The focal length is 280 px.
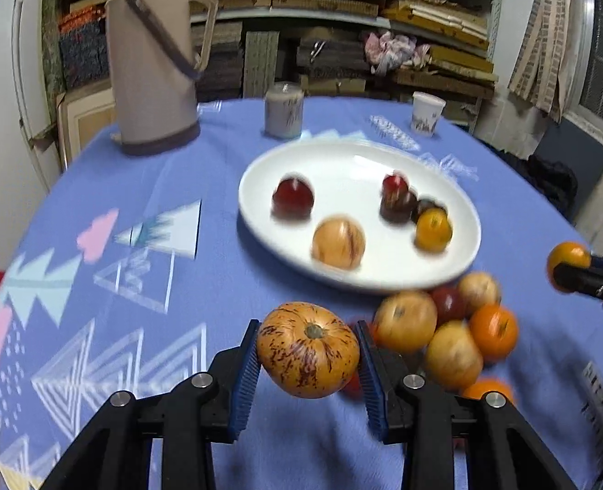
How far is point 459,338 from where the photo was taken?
6.09 inches

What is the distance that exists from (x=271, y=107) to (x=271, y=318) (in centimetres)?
40.8

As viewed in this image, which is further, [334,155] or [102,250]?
[334,155]

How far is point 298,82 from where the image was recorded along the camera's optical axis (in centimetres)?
131.3

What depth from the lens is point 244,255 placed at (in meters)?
0.26

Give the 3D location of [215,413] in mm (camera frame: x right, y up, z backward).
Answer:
(-23, -45, -63)

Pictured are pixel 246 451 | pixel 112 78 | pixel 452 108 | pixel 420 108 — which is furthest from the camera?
pixel 452 108

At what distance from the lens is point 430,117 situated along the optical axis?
510mm

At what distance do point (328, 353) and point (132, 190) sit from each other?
36.4 cm

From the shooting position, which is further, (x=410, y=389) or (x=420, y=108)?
(x=420, y=108)

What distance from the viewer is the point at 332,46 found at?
3.854ft

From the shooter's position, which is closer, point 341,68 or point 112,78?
point 112,78

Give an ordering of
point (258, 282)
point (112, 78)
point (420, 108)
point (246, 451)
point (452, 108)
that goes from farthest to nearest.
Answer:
point (452, 108) → point (420, 108) → point (112, 78) → point (258, 282) → point (246, 451)

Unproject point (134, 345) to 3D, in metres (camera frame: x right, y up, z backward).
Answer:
(-0.130, -0.076, -0.179)

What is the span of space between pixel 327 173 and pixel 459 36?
61.67 inches

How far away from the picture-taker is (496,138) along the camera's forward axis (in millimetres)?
1409

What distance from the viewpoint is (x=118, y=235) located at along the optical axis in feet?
0.88

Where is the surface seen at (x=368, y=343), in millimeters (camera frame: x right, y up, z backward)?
(25, -36, -97)

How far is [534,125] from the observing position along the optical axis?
1.10m

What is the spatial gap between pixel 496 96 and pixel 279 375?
6.578ft

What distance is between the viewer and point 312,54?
118.7 centimetres

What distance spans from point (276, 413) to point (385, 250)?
17.5 cm

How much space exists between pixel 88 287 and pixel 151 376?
4.90 inches
